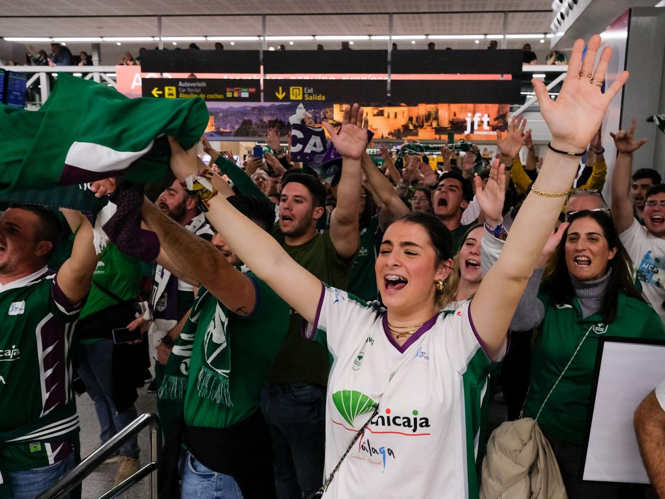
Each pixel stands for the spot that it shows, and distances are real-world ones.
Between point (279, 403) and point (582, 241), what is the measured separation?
1.42 meters

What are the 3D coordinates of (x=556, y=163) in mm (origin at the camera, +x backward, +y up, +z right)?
(-1308, 188, 488)

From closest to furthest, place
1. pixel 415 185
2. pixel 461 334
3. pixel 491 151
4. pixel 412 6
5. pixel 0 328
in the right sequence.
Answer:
pixel 461 334 → pixel 0 328 → pixel 415 185 → pixel 412 6 → pixel 491 151

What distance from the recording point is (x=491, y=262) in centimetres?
190

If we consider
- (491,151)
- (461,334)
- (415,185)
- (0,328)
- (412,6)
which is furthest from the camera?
(491,151)

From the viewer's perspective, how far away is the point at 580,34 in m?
7.44

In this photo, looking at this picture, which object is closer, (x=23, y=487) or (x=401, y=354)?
(x=401, y=354)

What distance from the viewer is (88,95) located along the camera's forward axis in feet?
4.64

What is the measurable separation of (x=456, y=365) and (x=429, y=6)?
9221 mm

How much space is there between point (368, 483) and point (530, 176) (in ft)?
13.3

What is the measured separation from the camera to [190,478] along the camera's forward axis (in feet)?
6.38

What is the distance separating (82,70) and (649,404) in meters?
9.86

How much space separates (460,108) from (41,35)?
9682 millimetres

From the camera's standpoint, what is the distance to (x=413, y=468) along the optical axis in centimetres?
144

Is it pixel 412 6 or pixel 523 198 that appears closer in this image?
pixel 523 198

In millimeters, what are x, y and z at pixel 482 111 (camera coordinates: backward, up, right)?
(-8012, 1820, 1977)

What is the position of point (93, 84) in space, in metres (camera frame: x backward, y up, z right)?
(-1.47, 0.38, -0.55)

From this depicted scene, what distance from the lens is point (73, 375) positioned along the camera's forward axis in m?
2.70

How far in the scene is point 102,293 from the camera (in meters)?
3.52

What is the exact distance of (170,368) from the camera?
2.09m

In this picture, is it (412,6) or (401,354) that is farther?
(412,6)

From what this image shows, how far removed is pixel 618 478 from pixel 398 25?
10.4 meters

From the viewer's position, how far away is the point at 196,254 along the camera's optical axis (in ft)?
5.63
